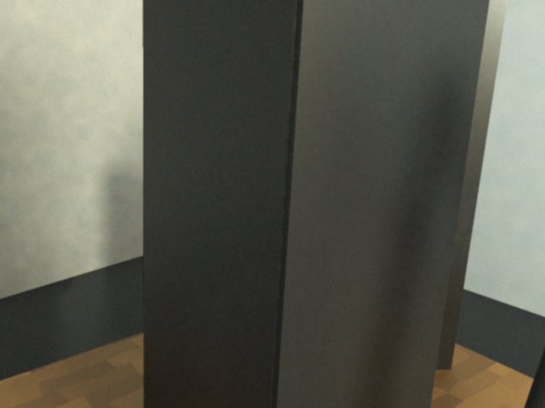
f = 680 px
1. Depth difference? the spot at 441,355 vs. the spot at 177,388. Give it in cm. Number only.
30.9
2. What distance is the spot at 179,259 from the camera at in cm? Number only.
91.5
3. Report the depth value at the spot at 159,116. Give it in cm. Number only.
90.2
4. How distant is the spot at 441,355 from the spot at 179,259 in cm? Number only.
61.2
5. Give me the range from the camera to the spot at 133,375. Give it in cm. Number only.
121.9
